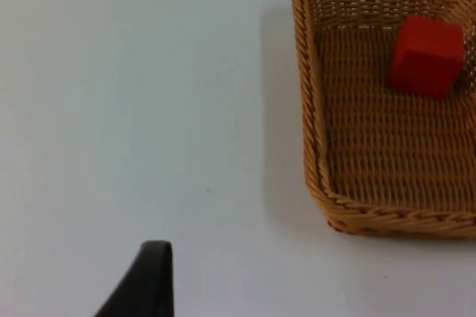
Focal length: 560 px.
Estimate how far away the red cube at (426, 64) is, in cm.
49.4
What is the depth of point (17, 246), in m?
0.43
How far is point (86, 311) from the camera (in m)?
0.40
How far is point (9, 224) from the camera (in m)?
0.44
